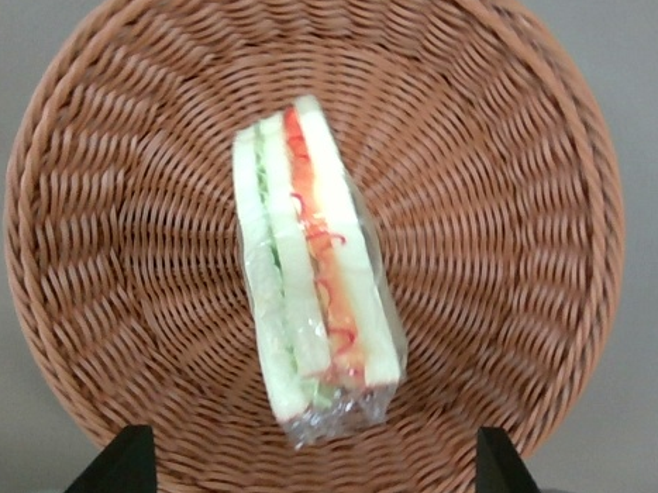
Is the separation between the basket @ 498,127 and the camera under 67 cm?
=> yes
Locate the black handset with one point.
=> I'd need a view that shows the black handset, and this one doesn't.
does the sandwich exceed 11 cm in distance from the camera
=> yes
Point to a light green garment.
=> This photo doesn't show any light green garment.
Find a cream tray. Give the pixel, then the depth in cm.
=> I can't spot any cream tray.
